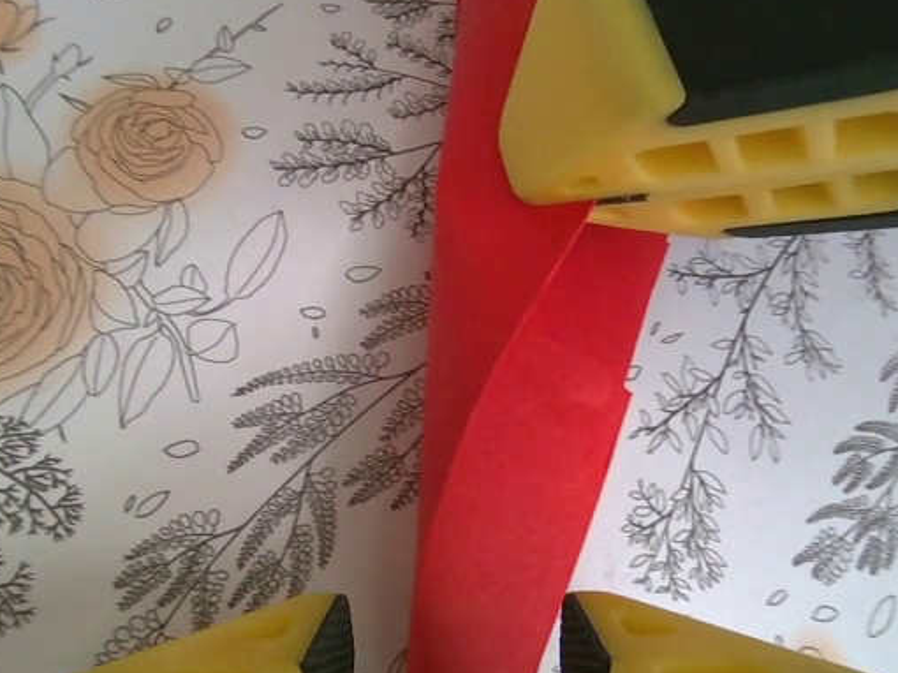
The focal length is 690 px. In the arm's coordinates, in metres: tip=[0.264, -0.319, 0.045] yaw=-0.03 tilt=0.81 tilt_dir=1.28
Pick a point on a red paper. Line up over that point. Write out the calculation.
Red paper: pixel (546, 450)
Where the gripper would land: (421, 619)
Offset right in the picture ≈ 0.025 m
Offset up in the picture ≈ 0.030 m
Picture right, in the arm's axes = (cos(yaw), sin(yaw)) = (cos(-0.03), sin(-0.03)) = (1.000, -0.030)
Picture up, in the arm's axes = (-sin(yaw), cos(yaw)) = (0.030, 1.000)
Move = offset right × picture right + offset up × picture up = 0.025 × (1.000, -0.030) + 0.030 × (0.030, 1.000) = (0.026, 0.029) m
New position = tip + move = (0.264, -0.319) + (0.026, 0.029) = (0.290, -0.290) m
Length of the move = √(0.026² + 0.029²) = 0.039 m
Lined up to begin with (within 0.02 m)? 0.039 ≥ 0.02, so no
